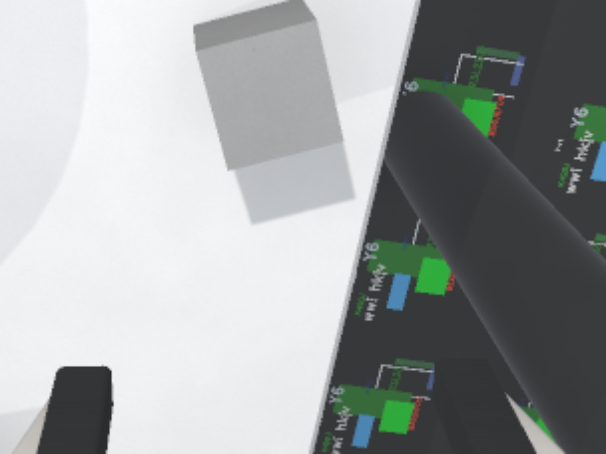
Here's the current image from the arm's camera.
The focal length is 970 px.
Estimate the true distance between the block at x=268, y=82 and pixel x=577, y=58. No need to be exact.
Roughly 32 inches.
Work out which of pixel x=577, y=58 and the block at x=268, y=82 is closer to the camera.
The block at x=268, y=82.
For pixel x=132, y=58 and pixel x=379, y=355, which is farther from the camera?
Pixel x=379, y=355.
depth of pixel x=593, y=200
No need to be exact.
Roughly 41 inches.
need distance pixel x=132, y=58 to pixel x=593, y=200
No need to be exact.
Roughly 34 inches.
